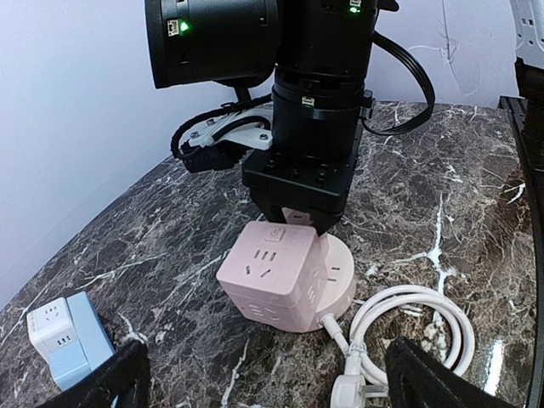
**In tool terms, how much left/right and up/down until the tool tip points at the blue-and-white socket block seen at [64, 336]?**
Left by 21.8 cm / down by 13.8 cm.

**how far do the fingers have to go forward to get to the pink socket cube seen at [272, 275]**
8.9 cm.

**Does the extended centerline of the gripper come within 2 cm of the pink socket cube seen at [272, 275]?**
Nope.

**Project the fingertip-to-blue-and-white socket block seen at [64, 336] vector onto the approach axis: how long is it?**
9.8 cm.

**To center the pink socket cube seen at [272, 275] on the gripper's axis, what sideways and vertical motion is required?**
Right by 0.2 cm / down by 3.1 cm.

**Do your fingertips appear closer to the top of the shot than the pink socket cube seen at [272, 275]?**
Nope.

